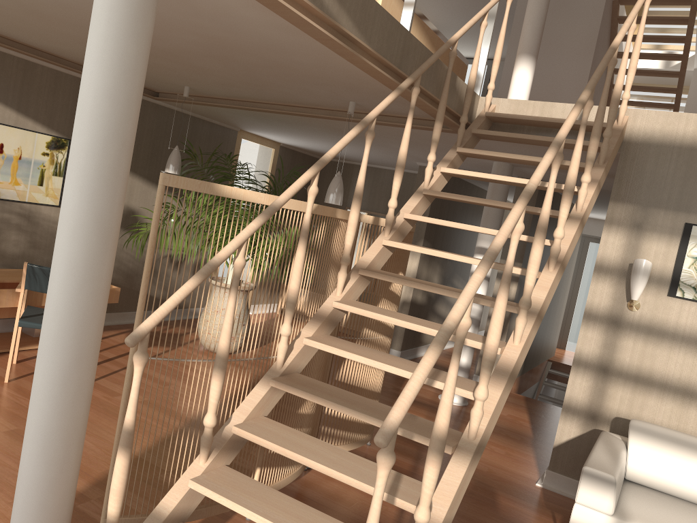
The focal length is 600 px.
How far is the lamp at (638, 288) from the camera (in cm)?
398.6
